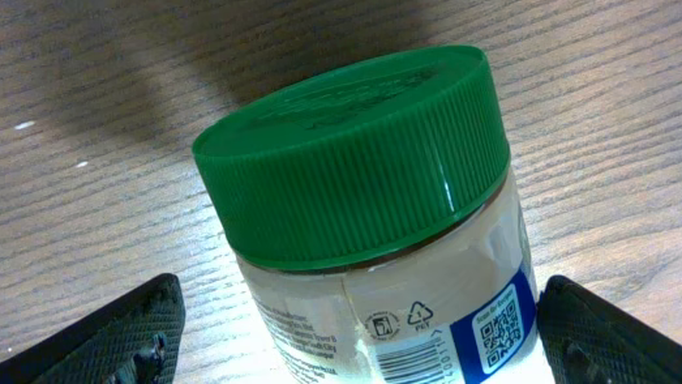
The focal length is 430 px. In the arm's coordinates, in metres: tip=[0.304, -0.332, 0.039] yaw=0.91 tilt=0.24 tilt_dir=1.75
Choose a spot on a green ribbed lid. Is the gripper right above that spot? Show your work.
Green ribbed lid: pixel (355, 156)
Going straight down, the gripper lands at: (354, 299)
Gap right in the image: about -0.004 m
Gap up in the image: about 0.039 m
Image right, in the arm's axes = (cos(yaw), sin(yaw)) = (cos(0.91), sin(0.91)) = (0.614, 0.790)
Image up, in the arm's axes = (-sin(yaw), cos(yaw)) = (-0.790, 0.614)
Move = gap right * image right + gap up * image up = -0.004 * (0.614, 0.790) + 0.039 * (-0.790, 0.614) = (-0.033, 0.021) m
New position = tip + move = (0.304, -0.332) + (-0.033, 0.021) = (0.271, -0.311) m
Length of the move = sqrt((-0.033)^2 + 0.021^2) = 0.039 m
Lined up (within 0.02 m)? 0.039 >= 0.02, so no
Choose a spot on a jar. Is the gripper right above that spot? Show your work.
Jar: pixel (368, 242)
Going straight down, the gripper lands at: (354, 299)
Gap right in the image: about -0.001 m
Gap up in the image: about 0.024 m
Image right, in the arm's axes = (cos(yaw), sin(yaw)) = (cos(0.91), sin(0.91)) = (0.614, 0.790)
Image up, in the arm's axes = (-sin(yaw), cos(yaw)) = (-0.790, 0.614)
Move = gap right * image right + gap up * image up = -0.001 * (0.614, 0.790) + 0.024 * (-0.790, 0.614) = (-0.020, 0.014) m
New position = tip + move = (0.304, -0.332) + (-0.020, 0.014) = (0.284, -0.318) m
Length of the move = sqrt((-0.020)^2 + 0.014^2) = 0.024 m
Lined up (within 0.02 m)? 0.024 >= 0.02, so no
